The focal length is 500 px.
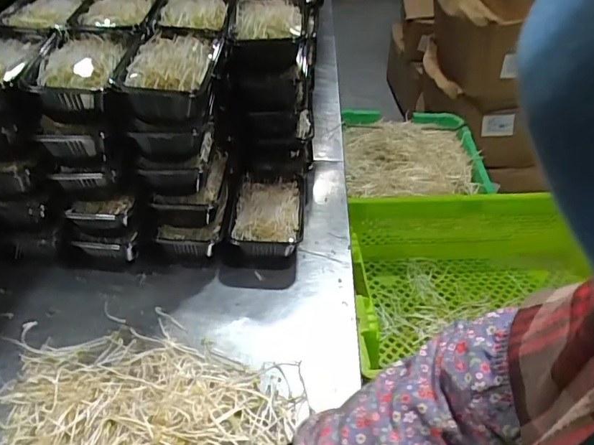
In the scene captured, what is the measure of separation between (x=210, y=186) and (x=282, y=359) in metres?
0.286

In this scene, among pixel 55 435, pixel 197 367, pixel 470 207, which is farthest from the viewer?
pixel 470 207

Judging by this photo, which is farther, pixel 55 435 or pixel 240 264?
pixel 240 264

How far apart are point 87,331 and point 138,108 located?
338 millimetres

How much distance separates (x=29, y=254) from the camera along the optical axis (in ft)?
2.623

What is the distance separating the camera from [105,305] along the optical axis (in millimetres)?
747

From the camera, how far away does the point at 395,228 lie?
1127 millimetres

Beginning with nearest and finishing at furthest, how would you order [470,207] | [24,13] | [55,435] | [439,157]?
[55,435] < [24,13] < [470,207] < [439,157]

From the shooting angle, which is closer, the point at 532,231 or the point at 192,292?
the point at 192,292

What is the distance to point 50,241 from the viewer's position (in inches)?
30.52

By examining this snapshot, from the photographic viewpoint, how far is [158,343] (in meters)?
0.701

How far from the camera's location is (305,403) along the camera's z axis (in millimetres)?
650

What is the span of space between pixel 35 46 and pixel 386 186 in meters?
0.955

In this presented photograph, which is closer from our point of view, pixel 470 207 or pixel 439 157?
pixel 470 207

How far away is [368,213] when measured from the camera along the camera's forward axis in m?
1.079

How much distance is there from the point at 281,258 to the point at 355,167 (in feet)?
2.442

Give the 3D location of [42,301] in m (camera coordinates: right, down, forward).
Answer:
(-0.395, 0.123, 0.750)

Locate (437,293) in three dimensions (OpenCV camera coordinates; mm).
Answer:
(305, 156, 1111)

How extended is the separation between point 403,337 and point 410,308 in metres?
0.084

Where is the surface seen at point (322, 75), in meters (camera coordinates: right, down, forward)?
(0.066, -0.391, 1.324)

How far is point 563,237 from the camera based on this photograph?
3.873 ft

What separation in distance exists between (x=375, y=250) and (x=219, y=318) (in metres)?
0.512

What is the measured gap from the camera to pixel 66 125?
656 millimetres
